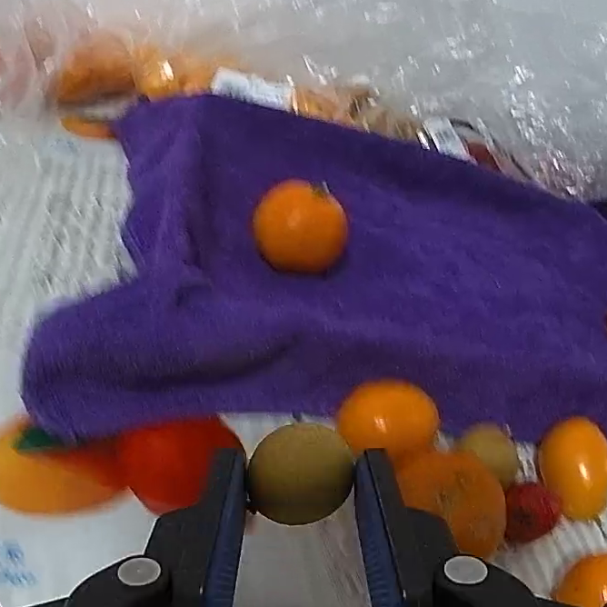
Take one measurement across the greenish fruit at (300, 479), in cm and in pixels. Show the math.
Physical size ≈ 2.2 cm
Opposite edges: (300, 423), (300, 524)
Size in pixels = 524 − 423 = 101 px
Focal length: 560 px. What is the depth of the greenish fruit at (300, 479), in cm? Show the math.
Depth = focal length × physical size ÷ size in pixels = 560 × 2.2 ÷ 101 = 12.2 cm
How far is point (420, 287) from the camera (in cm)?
28.4
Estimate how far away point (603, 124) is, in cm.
41.0
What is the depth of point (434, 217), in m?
0.362
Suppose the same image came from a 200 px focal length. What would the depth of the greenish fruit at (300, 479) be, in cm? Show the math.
Depth = focal length × physical size ÷ size in pixels = 200 × 2.2 ÷ 101 = 4.4 cm
